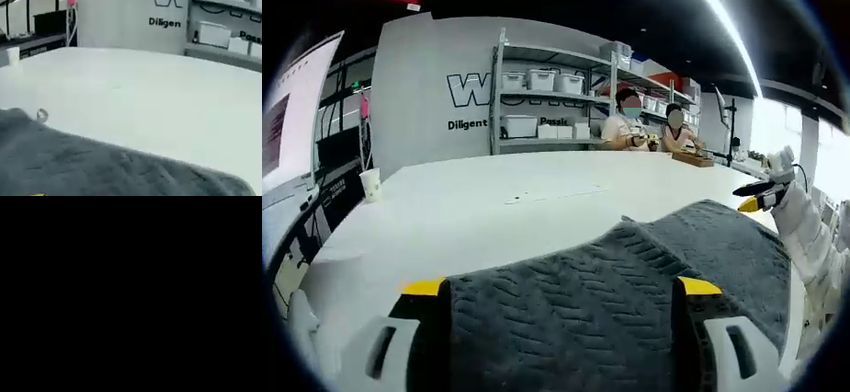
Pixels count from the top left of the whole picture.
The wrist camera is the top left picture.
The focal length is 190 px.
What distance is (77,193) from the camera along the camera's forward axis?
0.581 feet

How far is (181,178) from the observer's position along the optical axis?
0.660 ft

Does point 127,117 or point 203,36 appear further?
point 203,36

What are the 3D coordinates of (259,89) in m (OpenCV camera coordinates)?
(0.447, -0.039, 0.533)

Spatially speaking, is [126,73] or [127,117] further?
[126,73]

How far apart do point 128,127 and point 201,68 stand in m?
0.519

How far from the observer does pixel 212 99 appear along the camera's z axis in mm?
428

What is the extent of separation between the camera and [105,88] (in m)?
0.475

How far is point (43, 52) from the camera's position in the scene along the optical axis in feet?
8.126

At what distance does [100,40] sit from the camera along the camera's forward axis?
9.211 ft

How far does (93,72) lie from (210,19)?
7.418 feet

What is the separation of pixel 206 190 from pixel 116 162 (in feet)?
0.387

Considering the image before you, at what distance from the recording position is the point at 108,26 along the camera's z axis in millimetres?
2702

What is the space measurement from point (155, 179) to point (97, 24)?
9.406 feet

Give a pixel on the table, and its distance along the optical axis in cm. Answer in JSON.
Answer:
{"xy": [208, 107], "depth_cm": 38.3}

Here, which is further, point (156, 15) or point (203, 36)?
point (156, 15)

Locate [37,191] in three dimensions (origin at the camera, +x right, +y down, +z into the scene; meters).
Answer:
(-0.109, 0.106, 0.173)

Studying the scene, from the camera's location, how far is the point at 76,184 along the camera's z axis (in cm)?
19.0
